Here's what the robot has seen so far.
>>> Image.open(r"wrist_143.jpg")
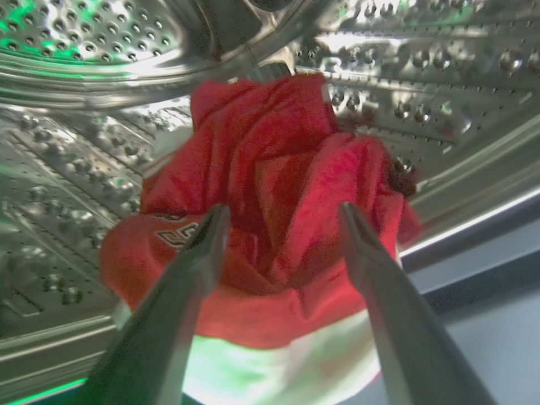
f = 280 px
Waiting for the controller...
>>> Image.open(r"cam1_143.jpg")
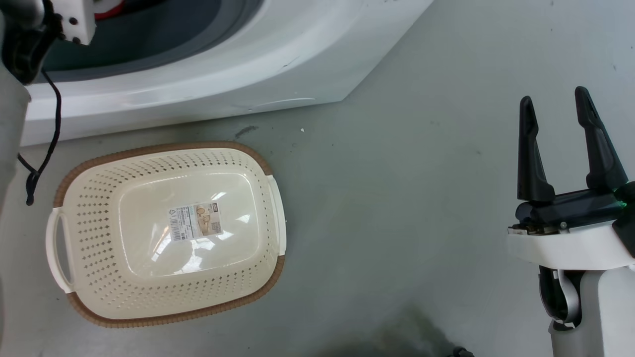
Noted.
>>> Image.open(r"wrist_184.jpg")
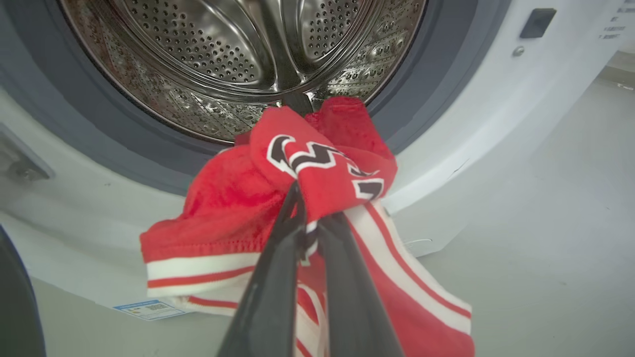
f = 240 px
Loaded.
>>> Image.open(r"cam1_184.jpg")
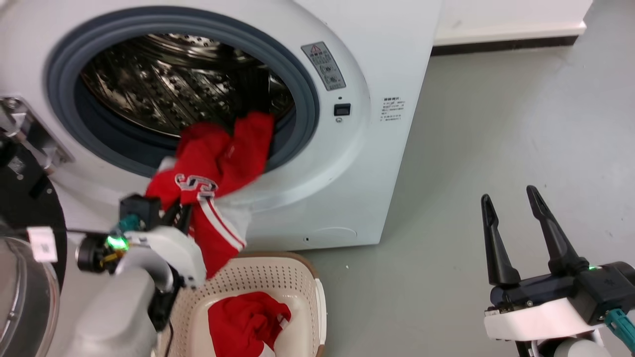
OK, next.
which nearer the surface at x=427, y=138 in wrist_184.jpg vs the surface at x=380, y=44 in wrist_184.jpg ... the surface at x=427, y=138 in wrist_184.jpg
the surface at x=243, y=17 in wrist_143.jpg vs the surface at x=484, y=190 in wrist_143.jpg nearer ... the surface at x=484, y=190 in wrist_143.jpg
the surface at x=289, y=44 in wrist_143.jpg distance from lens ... 32.4 centimetres
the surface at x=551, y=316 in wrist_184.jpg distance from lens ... 45.8 centimetres
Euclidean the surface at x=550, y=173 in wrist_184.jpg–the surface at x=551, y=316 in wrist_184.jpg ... 45.2 centimetres
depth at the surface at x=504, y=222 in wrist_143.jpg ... 11.5 centimetres
